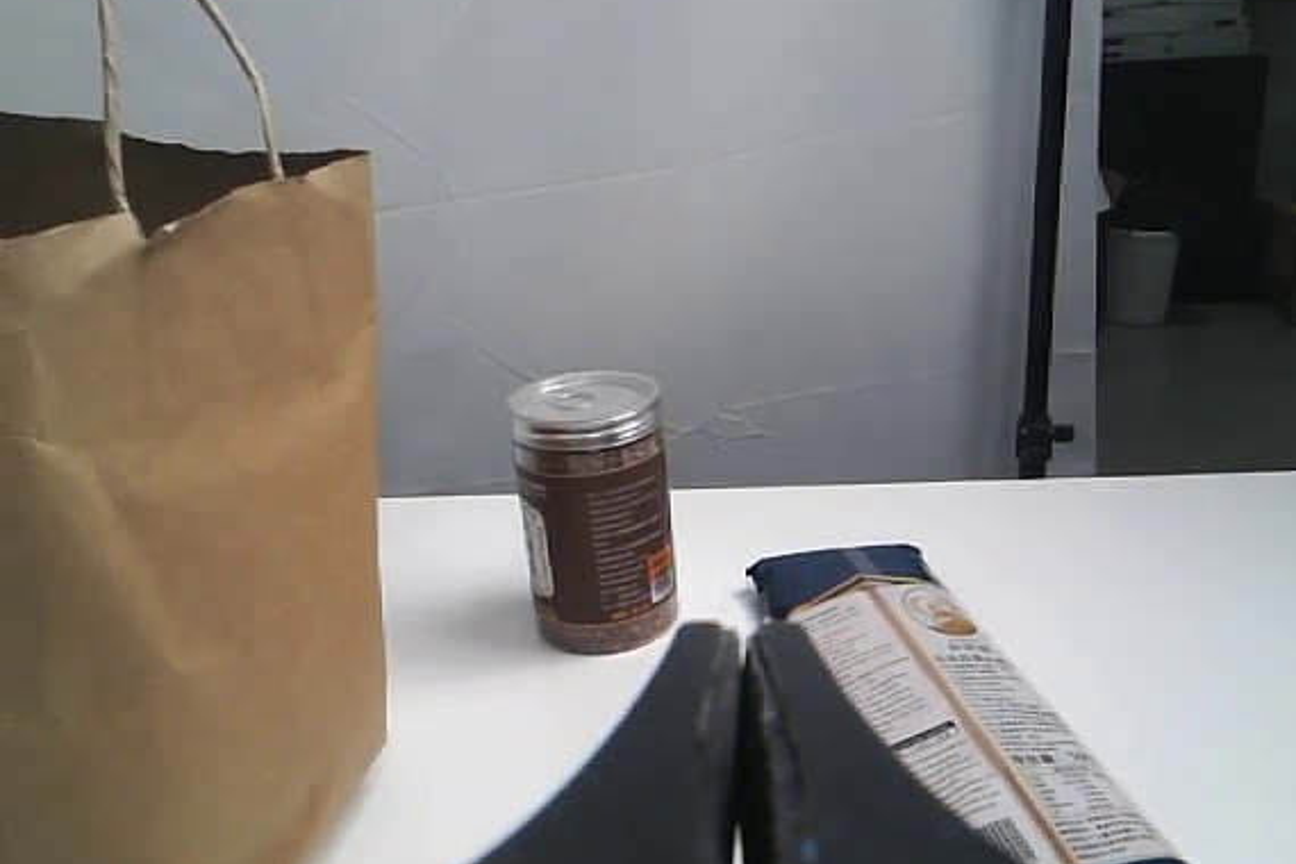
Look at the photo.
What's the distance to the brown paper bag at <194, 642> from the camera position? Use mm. about 329 millimetres
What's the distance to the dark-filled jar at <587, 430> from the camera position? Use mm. about 505 millimetres
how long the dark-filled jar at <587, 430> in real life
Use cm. about 13.6 centimetres
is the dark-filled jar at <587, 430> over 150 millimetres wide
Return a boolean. false
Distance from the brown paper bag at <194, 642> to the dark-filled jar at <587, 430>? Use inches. about 8.2 inches
